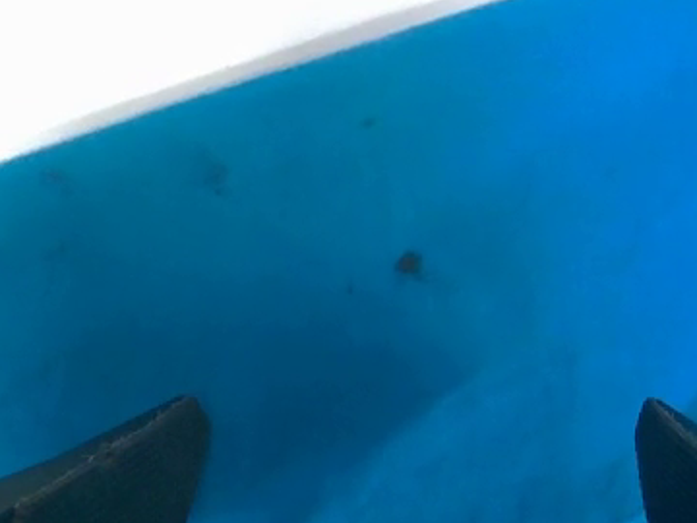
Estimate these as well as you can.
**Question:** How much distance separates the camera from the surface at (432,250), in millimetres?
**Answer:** The surface at (432,250) sits about 164mm away.

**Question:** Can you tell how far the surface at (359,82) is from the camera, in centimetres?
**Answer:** About 15.9cm.

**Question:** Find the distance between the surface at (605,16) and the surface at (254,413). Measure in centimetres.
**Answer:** That's roughly 11.6cm.

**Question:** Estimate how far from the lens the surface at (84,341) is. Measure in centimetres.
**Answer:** About 15.0cm from the camera.

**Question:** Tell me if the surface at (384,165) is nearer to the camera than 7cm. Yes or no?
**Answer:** No.

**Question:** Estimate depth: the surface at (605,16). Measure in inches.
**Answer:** Its depth is about 6.7in.

